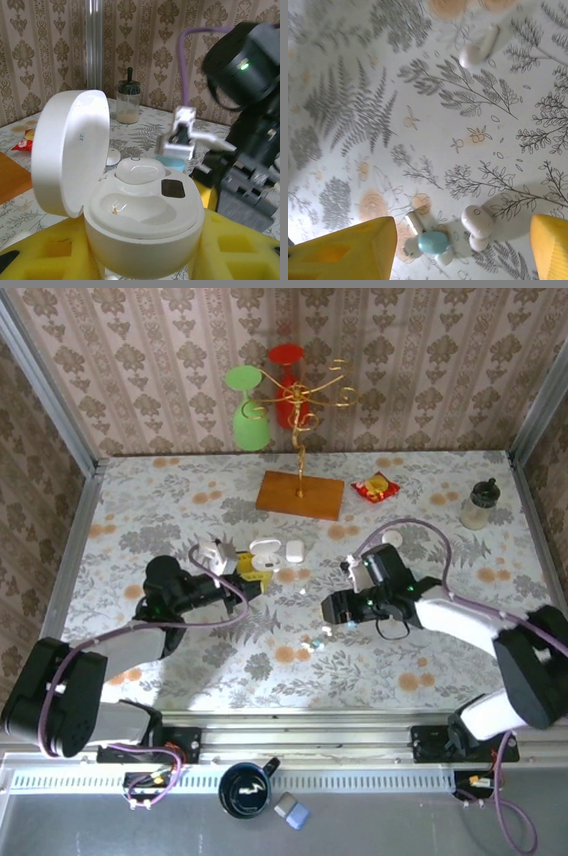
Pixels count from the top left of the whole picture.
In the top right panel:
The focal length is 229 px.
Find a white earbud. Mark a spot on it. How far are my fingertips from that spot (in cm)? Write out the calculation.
Where the fingertips would meet: at (463, 226), depth: about 9.3 cm
White earbud: at (477, 224), depth: about 13.8 cm
Ahead = object depth - fingertip depth = 13.8 - 9.3 = 4.5 cm
Right of the fingertips: about 0.9 cm
Down from the fingertips: about 1.6 cm
Total distance = sqrt(ahead^2 + right^2 + down^2) = sqrt(4.5^2 + 0.9^2 + 1.6^2) = 4.9 cm
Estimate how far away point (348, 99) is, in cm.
22.9
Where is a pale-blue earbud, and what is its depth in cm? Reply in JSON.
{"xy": [433, 242], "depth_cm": 15.4}
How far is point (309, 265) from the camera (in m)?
0.059
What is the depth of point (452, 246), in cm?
16.0
